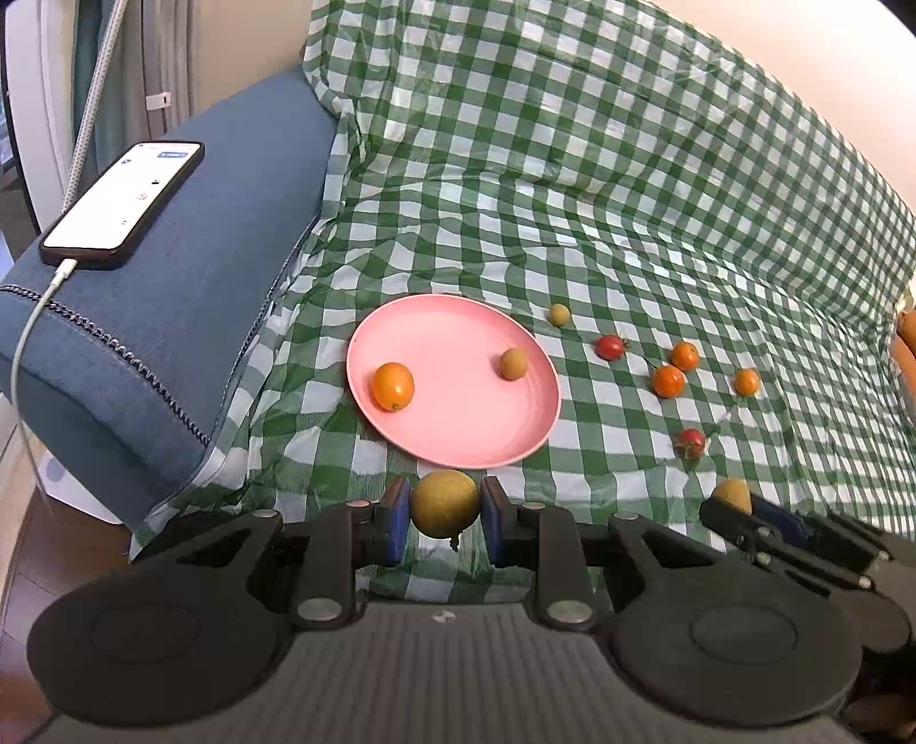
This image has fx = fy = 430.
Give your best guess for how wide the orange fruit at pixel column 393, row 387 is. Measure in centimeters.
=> 4.0
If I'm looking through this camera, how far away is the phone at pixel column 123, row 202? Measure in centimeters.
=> 21.3
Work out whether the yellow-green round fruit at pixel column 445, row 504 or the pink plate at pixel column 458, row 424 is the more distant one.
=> pink plate
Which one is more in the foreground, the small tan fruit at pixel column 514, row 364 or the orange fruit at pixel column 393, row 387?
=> orange fruit
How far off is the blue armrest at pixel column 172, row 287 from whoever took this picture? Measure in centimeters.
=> 23.0
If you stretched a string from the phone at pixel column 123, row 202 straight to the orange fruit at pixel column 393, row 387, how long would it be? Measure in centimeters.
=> 26.3
